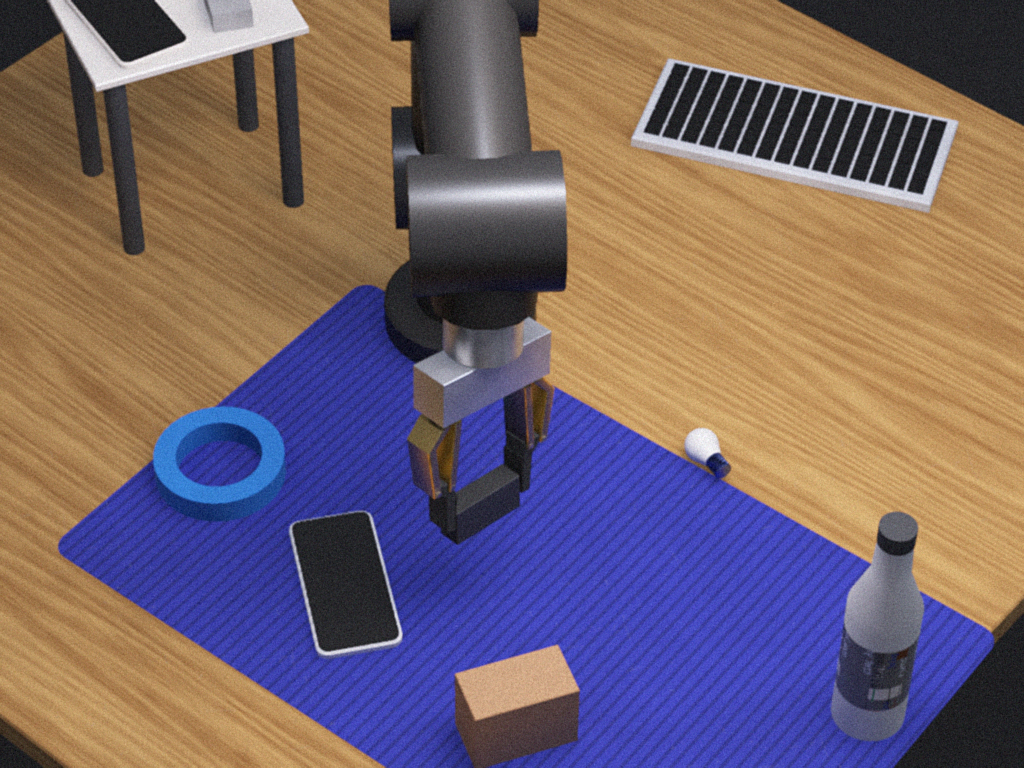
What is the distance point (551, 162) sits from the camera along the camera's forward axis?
206.2 centimetres

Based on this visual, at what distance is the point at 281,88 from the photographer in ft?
8.404

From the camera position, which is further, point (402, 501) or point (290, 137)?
point (290, 137)

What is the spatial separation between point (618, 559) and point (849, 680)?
261 mm

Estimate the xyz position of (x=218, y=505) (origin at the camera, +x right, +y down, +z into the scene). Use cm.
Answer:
(-25.3, 10.5, 237.5)

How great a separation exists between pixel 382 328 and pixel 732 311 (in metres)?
0.327

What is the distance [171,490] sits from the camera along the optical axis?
7.817ft

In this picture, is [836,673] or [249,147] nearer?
[836,673]

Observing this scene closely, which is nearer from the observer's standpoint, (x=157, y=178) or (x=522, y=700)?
(x=522, y=700)

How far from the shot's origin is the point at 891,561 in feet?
6.873

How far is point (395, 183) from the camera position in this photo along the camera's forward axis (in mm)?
2369

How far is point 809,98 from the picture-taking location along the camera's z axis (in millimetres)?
2762

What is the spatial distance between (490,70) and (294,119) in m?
0.522

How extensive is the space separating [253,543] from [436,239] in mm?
446

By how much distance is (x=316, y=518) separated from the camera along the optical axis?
238.3cm

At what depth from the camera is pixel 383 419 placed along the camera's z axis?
247.6 cm

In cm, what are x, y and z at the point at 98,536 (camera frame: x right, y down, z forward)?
(-35.6, 13.1, 237.8)
